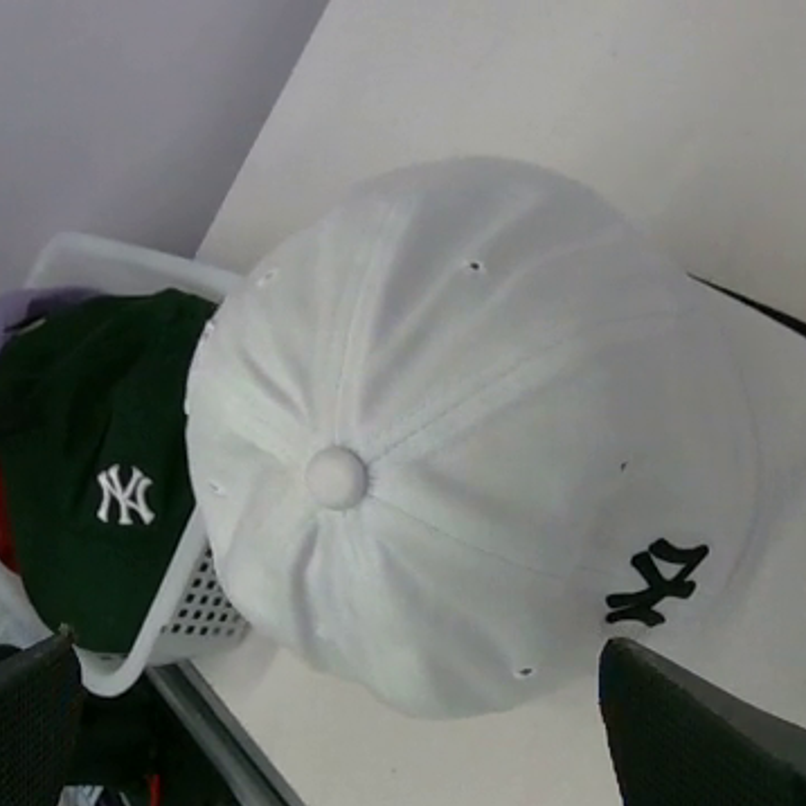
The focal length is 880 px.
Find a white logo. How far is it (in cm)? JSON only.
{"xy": [127, 496], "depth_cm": 51.7}
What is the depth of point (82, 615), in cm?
55.0
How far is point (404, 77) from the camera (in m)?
0.64
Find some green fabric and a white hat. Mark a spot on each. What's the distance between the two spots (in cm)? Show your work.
Green fabric: at (97, 372), depth ≈ 52.0 cm
White hat: at (491, 444), depth ≈ 22.4 cm
Difference in the image plane ≈ 19.5 cm
Depth difference = 52.0 - 22.4 = 29.6 cm
Distance = √(difference in the image plane² + depth difference²) = √(19.5² + 29.6²) = 35.4 cm
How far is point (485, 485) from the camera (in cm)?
22.5
